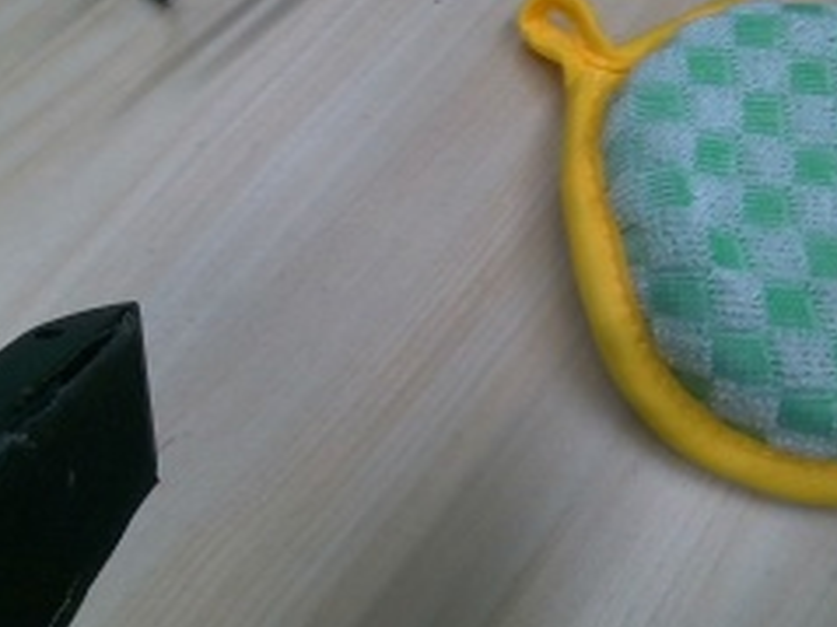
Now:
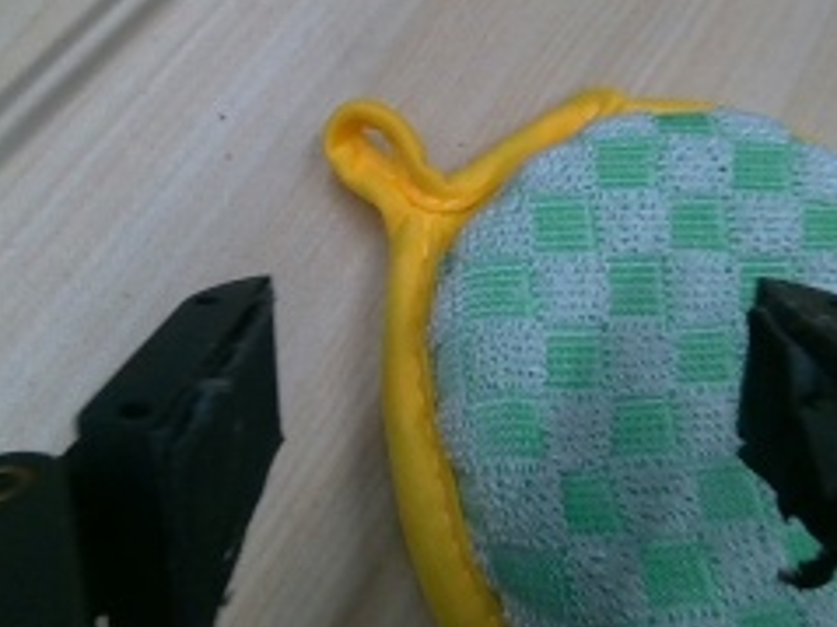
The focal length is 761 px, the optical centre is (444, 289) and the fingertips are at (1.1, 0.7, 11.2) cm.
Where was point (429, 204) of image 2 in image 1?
[600, 63]
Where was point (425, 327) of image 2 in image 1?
[597, 141]
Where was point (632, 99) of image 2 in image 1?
[761, 1]
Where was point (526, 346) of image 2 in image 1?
[681, 137]
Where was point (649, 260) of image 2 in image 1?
[773, 97]
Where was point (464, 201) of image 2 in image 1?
[627, 62]
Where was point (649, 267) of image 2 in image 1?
[773, 102]
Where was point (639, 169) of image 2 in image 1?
[767, 36]
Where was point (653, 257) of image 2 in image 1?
[776, 95]
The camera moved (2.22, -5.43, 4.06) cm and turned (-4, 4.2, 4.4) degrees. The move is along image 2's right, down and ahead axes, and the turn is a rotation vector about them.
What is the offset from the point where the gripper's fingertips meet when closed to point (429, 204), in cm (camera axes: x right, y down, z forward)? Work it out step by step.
In image 1: (600, 63)
Lens distortion: small
Corrected for the turn = (600, 63) rotated by (4, -4.2, -4.4) degrees = (526, -3)
Disparity in y = -3 - 204 = -207 px
Pixels from centre = -3 - 289 = -292 px
Depth = (focal length * move down - pixels from centre * move ahead) / disparity = (761 * (-5.43) - (-292) * 4.06) / (-207) = (-4132.23 - (-1185.52)) / (-207) = -2946.71 / (-207) = 14.2 cm
Right of the camera = (x - centre x) * depth / focal length = (429 - 444) * 14.2 / 761 = -0.3 cm
Down from the camera = (y - centre y) * depth / focal length = (204 - 289) * 14.2 / 761 = -1.6 cm
From the fingertips = (right, down, depth) - fingertips = (-0.3, -1.6, 14.2) - (1.1, 0.7, 11.2) = (-1.4, -2.3, 3.0) cm
Would closing now pinch that exact spot? no
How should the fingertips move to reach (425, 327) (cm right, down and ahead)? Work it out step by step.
In image 1: (597, 141)
Lens distortion: small
Corrected for the turn = (597, 141) rotated by (4, -4.2, -4.4) degrees = (528, 78)
Disparity in y = 78 - 327 = -249 px
Pixels from centre = 78 - 289 = -211 px
Depth = (focal length * move down - pixels from centre * move ahead) / disparity = (761 * (-5.43) - (-211) * 4.06) / (-249) = (-4132.23 - (-856.66)) / (-249) = -3275.57 / (-249) = 13.2 cm
Right of the camera = (x - centre x) * depth / focal length = (425 - 444) * 13.2 / 761 = -0.3 cm
Down from the camera = (y - centre y) * depth / focal length = (327 - 289) * 13.2 / 761 = 0.7 cm
From the fingertips = (right, down, depth) - fingertips = (-0.3, 0.7, 13.2) - (1.1, 0.7, 11.2) = (-1.4, 0.0, 2.0) cm
Would closing now pinch that exact spot? no
